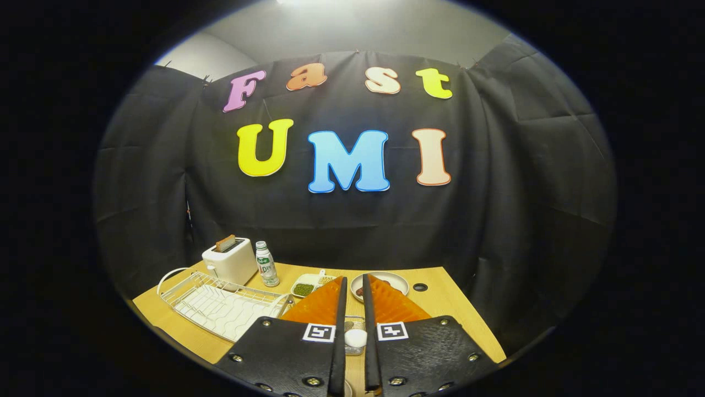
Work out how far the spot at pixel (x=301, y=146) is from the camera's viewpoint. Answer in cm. It's roughly 74.9cm from the lens.
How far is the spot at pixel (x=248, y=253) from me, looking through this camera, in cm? I'd say 59.2cm.
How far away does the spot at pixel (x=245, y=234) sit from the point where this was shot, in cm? Maybe 78.9cm.
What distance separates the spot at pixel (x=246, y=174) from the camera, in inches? That's 29.6in.
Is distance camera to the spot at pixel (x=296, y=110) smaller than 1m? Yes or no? yes
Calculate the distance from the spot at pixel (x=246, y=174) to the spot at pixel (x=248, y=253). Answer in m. Looks like 0.438m.
